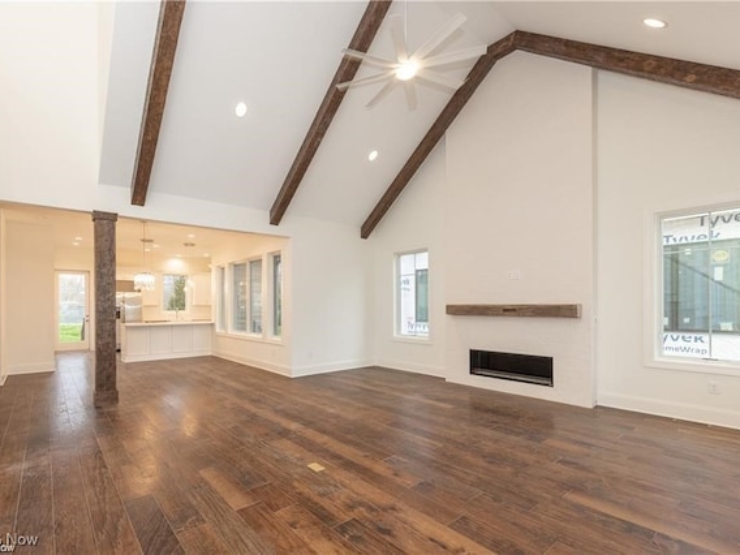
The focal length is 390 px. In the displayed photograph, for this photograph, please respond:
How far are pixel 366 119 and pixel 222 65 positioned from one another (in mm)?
2075

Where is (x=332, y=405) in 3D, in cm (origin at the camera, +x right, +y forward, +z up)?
(-46, 502, -163)

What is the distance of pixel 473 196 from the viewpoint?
6057 millimetres

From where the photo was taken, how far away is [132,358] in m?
8.90

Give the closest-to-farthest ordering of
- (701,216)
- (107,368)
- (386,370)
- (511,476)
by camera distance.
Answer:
(511,476)
(701,216)
(107,368)
(386,370)

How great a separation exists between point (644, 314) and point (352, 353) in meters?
4.96

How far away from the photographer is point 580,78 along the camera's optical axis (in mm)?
4856

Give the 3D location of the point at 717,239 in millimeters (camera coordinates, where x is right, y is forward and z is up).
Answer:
(3738, 4102, 412)

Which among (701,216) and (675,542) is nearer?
(675,542)

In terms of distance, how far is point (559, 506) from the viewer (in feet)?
8.30

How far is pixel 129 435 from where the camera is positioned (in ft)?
13.2

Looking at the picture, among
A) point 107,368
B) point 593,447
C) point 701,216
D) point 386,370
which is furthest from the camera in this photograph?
point 386,370

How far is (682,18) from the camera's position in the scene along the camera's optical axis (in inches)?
127

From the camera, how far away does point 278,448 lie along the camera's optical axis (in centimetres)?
360

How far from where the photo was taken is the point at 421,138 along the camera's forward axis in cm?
666

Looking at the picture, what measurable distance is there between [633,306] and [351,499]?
394cm

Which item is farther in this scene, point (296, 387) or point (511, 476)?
point (296, 387)

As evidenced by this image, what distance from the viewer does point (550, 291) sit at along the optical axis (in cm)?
513

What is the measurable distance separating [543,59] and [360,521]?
228 inches

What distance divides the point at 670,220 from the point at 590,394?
2.24 metres

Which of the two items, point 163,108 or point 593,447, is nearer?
point 593,447

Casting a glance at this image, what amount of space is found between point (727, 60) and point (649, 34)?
2.38 feet

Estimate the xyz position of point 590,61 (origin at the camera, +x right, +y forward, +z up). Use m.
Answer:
(2.55, 4.45, 2.48)
